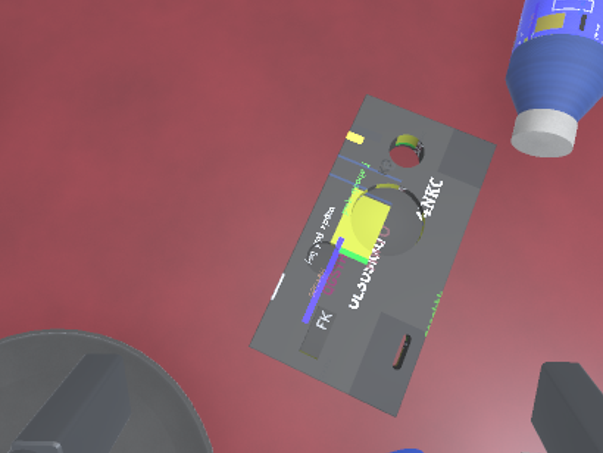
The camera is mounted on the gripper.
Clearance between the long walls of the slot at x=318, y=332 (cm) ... 1.0cm
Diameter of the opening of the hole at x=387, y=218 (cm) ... 3.9cm
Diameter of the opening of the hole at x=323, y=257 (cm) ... 1.7cm
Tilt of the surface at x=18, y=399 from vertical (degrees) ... 90 deg
